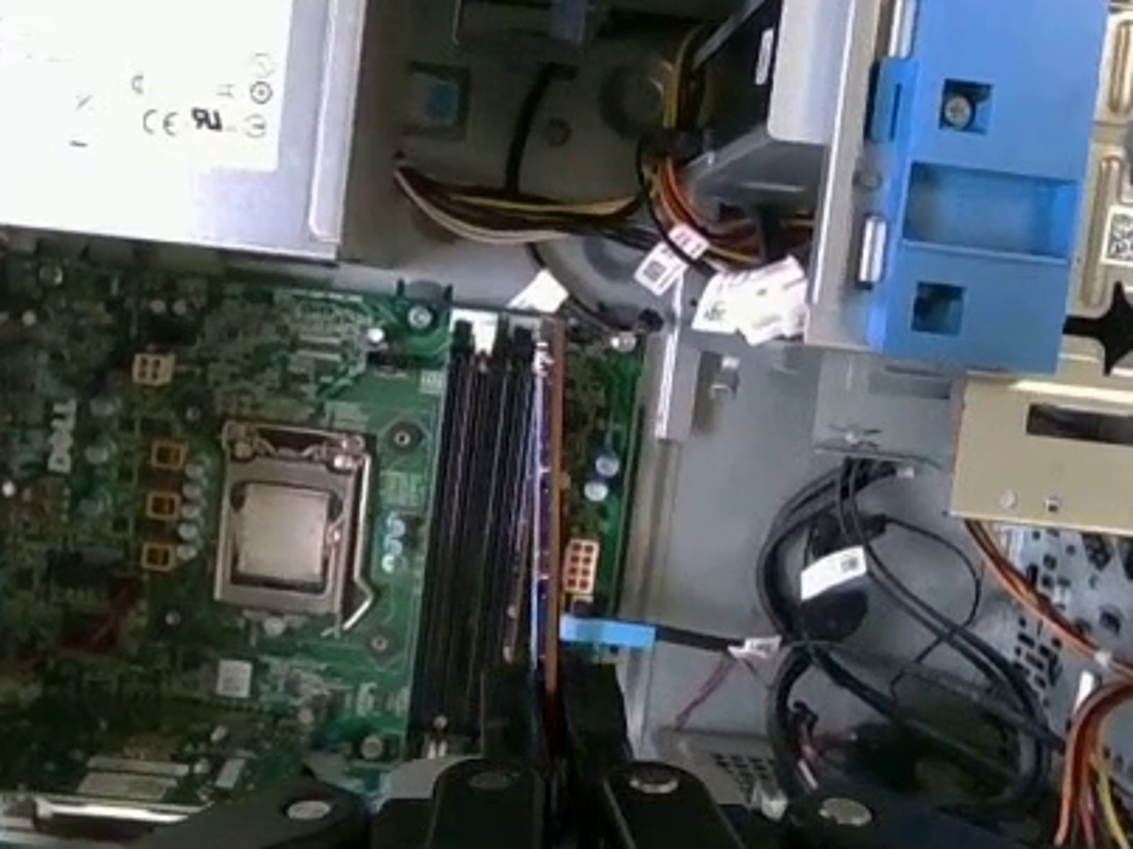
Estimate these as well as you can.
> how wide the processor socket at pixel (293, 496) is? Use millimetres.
48 millimetres
